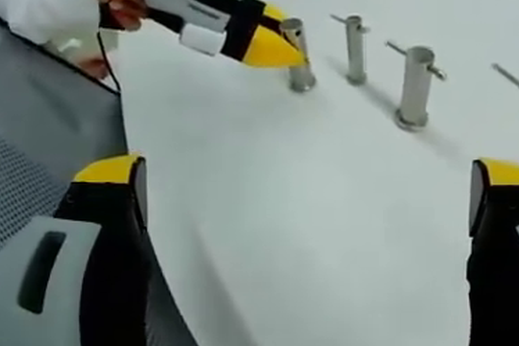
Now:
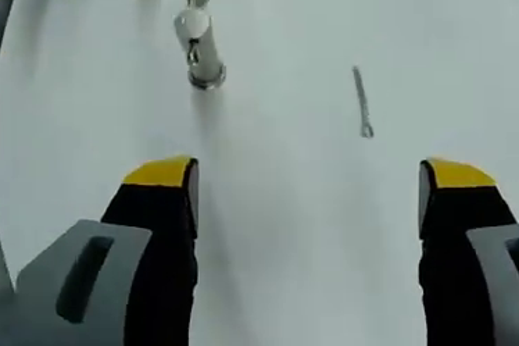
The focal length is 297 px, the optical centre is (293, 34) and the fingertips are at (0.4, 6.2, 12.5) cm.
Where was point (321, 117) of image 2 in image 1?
[500, 101]
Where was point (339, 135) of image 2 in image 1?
[517, 105]
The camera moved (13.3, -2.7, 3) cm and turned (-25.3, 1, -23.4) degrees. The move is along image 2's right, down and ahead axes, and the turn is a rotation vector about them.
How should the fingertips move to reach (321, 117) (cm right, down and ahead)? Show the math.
In image 1: (500, 101)
Lens distortion: too large to triangulate
Depth by eye ≈ 19.3 cm
Right of the camera ≈ 1.9 cm
Down from the camera ≈ 5.6 cm
Offset = (right, down, depth) − fingertips = (1.9, 5.6, 19.3) − (0.4, 6.2, 12.5) = (1.5, -0.6, 6.8) cm
Between the fingers? no
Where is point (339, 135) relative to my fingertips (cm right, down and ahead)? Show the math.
In image 1: (517, 105)
Lens distortion: too large to triangulate
Depth by eye ≈ 18.7 cm
Right of the camera ≈ 3.1 cm
Down from the camera ≈ 6.7 cm
Offset = (right, down, depth) − fingertips = (3.1, 6.7, 18.7) − (0.4, 6.2, 12.5) = (2.7, 0.5, 6.2) cm
Between the fingers? no
